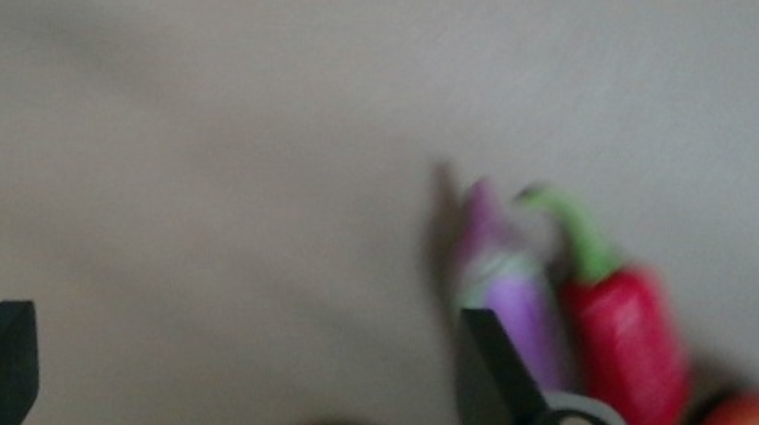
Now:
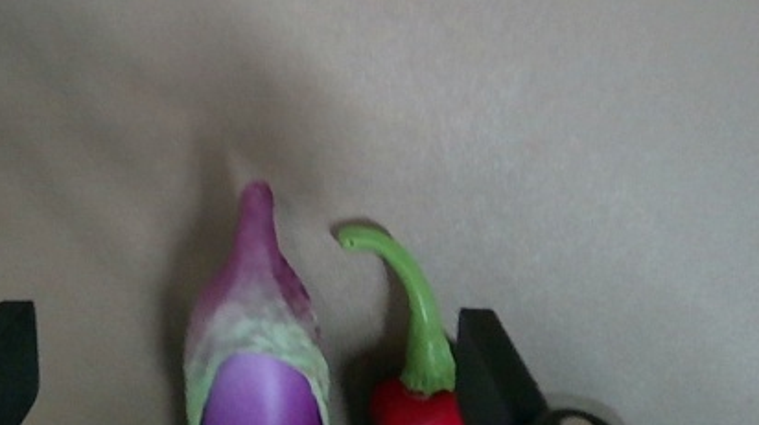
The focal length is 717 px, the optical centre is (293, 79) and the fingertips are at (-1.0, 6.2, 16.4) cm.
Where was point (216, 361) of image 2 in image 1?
[477, 288]
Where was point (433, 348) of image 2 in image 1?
[594, 253]
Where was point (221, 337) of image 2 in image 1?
[478, 274]
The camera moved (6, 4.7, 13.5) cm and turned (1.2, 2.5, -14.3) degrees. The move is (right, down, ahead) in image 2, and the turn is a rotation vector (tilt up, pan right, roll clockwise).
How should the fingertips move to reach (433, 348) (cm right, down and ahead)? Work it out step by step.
Same point in image 1: (594, 253)
Lens distortion: small
Corrected for the turn = (594, 253) rotated by (-1.2, -2.5, 14.3) degrees = (507, 331)
Disparity in x = 507 - 433 = 74 px
Pixels from centre = 507 - 293 = 214 px
Depth = (focal length * move right - pixels from centre * move ahead) / disparity = (717 * 6 - 214 * 13.5) / 74 = (4302 - 2889) / 74 = 1413 / 74 = 19.1 cm
Right of the camera = (x - centre x) * depth / focal length = (433 - 293) * 19.1 / 717 = 3.7 cm
Down from the camera = (y - centre y) * depth / focal length = (348 - 79) * 19.1 / 717 = 7.2 cm
From the fingertips = (right, down, depth) - fingertips = (3.7, 7.2, 19.1) - (-1.0, 6.2, 16.4) = (4.7, 1.0, 2.7) cm
Would the fingertips close on that exact spot? no
